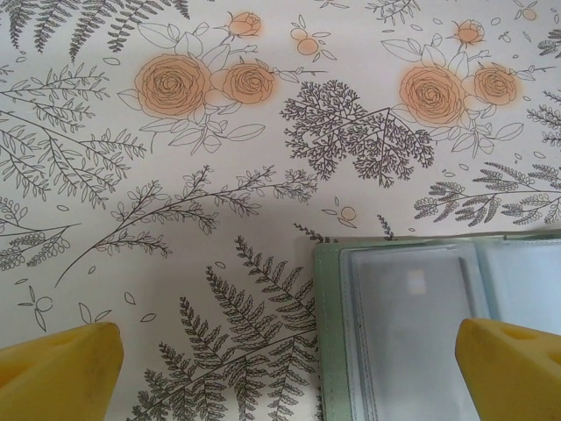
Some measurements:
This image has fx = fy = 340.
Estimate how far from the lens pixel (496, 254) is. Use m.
roughly 0.169 m

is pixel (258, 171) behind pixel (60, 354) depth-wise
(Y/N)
Y

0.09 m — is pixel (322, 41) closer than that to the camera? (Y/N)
N

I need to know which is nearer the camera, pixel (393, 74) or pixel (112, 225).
pixel (112, 225)

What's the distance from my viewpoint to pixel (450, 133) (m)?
roughly 0.191 m

